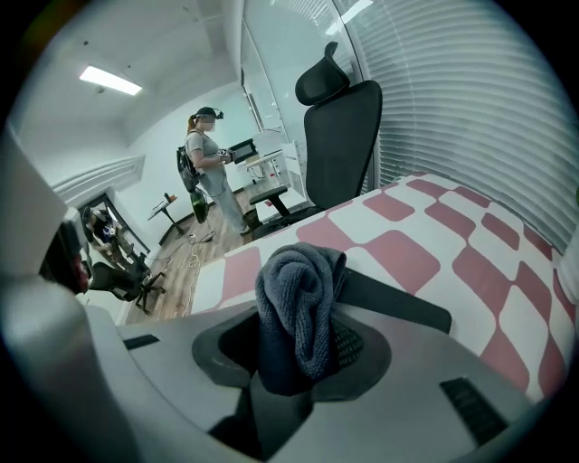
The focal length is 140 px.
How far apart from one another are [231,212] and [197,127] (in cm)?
97.0

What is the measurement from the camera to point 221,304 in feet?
0.504

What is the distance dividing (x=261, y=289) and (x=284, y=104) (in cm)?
144.7

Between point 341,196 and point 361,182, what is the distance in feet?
0.398

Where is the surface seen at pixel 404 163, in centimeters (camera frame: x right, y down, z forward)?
(39.4, -23.3, 35.9)

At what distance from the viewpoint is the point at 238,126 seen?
8.418 feet

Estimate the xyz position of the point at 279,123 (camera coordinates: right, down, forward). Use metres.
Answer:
(-0.123, -1.161, 1.246)

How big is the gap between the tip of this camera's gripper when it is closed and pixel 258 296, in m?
0.026

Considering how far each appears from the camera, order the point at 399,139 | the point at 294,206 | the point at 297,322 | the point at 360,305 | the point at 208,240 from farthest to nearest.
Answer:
the point at 208,240 > the point at 294,206 > the point at 399,139 > the point at 360,305 > the point at 297,322

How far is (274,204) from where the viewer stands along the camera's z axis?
0.874 metres

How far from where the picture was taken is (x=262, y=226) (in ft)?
2.982

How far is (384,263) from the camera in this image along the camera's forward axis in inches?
5.36

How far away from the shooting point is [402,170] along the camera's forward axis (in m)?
0.383

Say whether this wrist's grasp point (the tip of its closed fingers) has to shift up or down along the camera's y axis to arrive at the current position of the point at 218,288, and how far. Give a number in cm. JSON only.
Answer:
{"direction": "down", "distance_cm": 3.0}

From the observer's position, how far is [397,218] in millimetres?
181

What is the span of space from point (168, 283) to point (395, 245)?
227.7 centimetres

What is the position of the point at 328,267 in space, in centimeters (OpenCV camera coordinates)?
(2.8, 2.7, 9.6)

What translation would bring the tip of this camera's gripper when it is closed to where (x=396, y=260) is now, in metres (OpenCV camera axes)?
(0.130, -0.018, 0.026)

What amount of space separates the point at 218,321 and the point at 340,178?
0.535 m

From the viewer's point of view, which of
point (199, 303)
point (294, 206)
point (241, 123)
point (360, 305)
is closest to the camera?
point (360, 305)

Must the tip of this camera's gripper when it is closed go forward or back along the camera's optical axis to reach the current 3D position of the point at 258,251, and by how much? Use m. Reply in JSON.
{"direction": "forward", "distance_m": 0.109}

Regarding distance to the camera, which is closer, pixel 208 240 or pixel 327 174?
pixel 327 174

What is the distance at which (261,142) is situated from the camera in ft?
4.235

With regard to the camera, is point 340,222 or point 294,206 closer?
point 340,222

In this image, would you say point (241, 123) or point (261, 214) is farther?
point (241, 123)

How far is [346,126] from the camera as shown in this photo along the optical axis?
0.358 m

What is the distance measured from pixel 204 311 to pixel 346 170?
0.527 metres
